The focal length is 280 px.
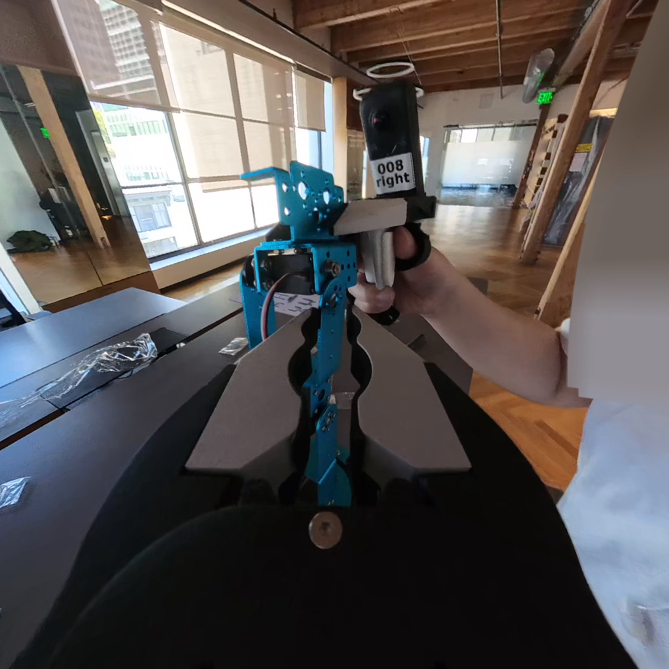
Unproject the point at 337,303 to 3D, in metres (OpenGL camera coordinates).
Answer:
(0.001, 0.016, -0.148)

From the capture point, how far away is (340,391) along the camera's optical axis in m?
0.494

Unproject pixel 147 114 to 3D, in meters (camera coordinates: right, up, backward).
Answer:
(-2.118, 2.492, -3.174)

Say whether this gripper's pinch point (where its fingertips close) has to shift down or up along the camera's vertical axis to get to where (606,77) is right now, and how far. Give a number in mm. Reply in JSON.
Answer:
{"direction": "up", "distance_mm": 4190}

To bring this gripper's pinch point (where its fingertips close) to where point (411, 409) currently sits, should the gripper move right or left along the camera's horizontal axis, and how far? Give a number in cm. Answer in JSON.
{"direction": "right", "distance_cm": 2.2}

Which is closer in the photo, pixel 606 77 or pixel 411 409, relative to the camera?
pixel 411 409

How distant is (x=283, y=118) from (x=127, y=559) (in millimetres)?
6272

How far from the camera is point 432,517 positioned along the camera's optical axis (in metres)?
0.052

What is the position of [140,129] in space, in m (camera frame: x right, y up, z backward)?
(-2.178, 2.307, -3.153)

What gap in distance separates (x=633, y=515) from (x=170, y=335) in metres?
0.760

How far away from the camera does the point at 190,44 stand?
337.1 centimetres

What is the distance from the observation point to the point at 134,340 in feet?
2.078

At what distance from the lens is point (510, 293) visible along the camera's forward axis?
11.191ft

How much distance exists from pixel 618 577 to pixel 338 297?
10.22 inches

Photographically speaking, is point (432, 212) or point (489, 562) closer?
point (489, 562)

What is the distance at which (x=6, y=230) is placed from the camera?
204.7 centimetres

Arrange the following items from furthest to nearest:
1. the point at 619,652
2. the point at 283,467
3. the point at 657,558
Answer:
1. the point at 657,558
2. the point at 283,467
3. the point at 619,652

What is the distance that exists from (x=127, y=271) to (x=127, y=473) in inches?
135.32

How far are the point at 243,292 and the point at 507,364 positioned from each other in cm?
28.6

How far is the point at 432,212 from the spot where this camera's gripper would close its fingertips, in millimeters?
113

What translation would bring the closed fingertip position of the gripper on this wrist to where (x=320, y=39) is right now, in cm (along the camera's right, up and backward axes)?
(-24.2, 518.3, -478.7)

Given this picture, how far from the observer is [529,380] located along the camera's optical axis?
312 millimetres

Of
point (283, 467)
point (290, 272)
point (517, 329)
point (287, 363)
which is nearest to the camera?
point (283, 467)

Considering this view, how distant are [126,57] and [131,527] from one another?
4454 millimetres

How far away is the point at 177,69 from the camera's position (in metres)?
3.325

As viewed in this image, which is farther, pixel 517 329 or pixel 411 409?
pixel 517 329

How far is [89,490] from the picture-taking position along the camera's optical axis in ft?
1.149
